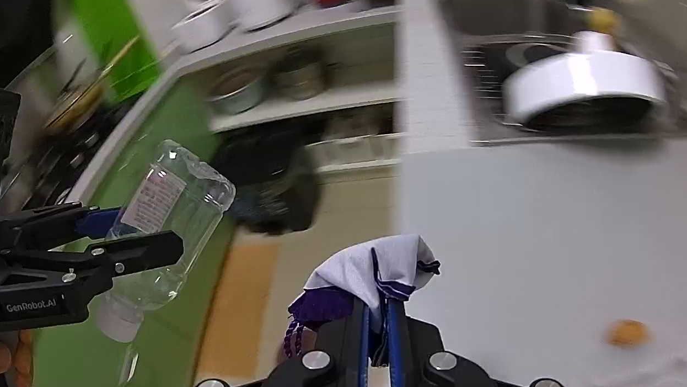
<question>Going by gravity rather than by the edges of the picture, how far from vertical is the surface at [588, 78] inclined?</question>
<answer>49 degrees</answer>
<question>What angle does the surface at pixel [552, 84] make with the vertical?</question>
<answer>35 degrees</answer>
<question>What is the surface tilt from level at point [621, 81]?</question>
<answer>37 degrees</answer>
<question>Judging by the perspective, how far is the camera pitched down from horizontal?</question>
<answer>45 degrees</answer>
